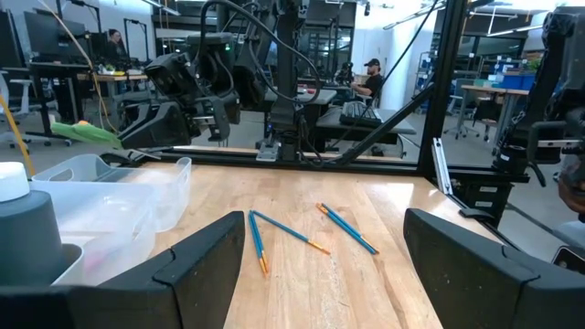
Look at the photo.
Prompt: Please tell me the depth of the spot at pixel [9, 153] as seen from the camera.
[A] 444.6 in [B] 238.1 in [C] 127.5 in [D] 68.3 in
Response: [C] 127.5 in

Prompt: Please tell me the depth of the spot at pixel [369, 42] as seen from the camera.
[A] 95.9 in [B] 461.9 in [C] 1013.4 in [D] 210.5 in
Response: [D] 210.5 in

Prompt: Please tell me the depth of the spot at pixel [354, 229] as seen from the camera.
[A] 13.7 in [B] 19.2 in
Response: [B] 19.2 in

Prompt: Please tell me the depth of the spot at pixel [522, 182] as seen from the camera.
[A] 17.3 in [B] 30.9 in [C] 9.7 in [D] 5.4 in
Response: [B] 30.9 in

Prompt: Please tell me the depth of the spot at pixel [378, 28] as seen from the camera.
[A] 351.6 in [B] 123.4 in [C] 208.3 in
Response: [C] 208.3 in

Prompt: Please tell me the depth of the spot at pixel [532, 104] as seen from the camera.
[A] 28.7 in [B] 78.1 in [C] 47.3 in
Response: [A] 28.7 in

